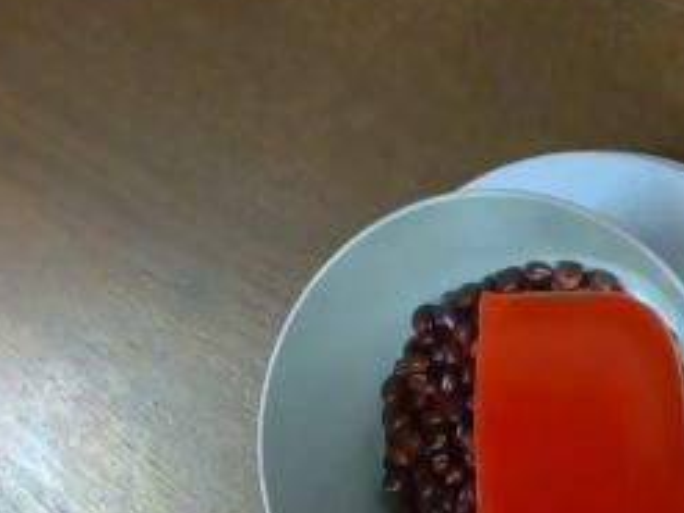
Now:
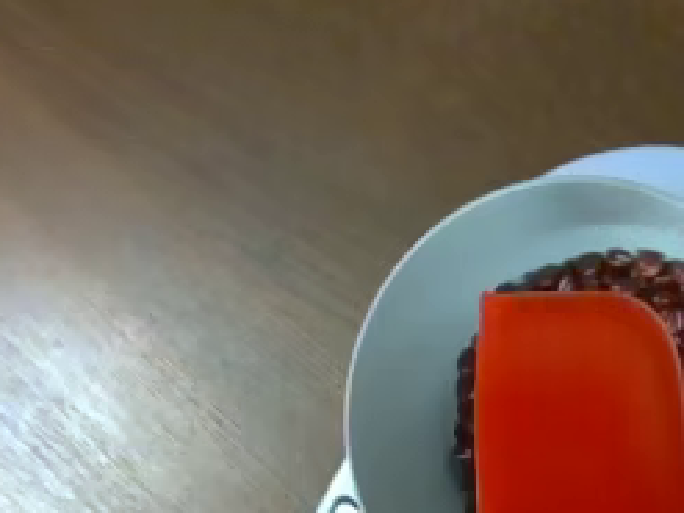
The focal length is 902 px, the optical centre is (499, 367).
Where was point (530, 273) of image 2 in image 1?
[449, 292]
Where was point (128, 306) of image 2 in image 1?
[56, 350]
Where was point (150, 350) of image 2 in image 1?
[81, 395]
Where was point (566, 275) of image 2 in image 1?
[485, 293]
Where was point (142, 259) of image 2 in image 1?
[67, 301]
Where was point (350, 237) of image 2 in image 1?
[275, 264]
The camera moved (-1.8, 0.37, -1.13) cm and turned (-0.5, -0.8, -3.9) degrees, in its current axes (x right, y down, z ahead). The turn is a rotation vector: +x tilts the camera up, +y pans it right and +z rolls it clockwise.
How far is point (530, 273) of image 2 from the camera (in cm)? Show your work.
In image 1: (449, 292)
Lens distortion: small
Without the rotation = (449, 292) rotated by (0.5, 0.8, 3.9) degrees = (467, 281)
Shift in x = 467 - 530 = -63 px
Pixels from centre = 467 - 499 = -32 px
Depth = (focal length * move right - pixels from centre * move ahead) / shift = (902 * (-1.8) - (-32) * (-1.13)) / (-63) = (-1623.6 - 36.16) / (-63) = -1659.76 / (-63) = 26.3 cm
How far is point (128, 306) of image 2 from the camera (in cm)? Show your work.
In image 1: (56, 350)
Lens distortion: small
Without the rotation = (56, 350) rotated by (0.5, 0.8, 3.9) degrees = (74, 313)
Shift in x = 74 - 128 = -54 px
Pixels from centre = 74 - 499 = -425 px
Depth = (focal length * move right - pixels from centre * move ahead) / shift = (902 * (-1.8) - (-425) * (-1.13)) / (-54) = (-1623.6 - 480.25) / (-54) = -2103.85 / (-54) = 39.0 cm
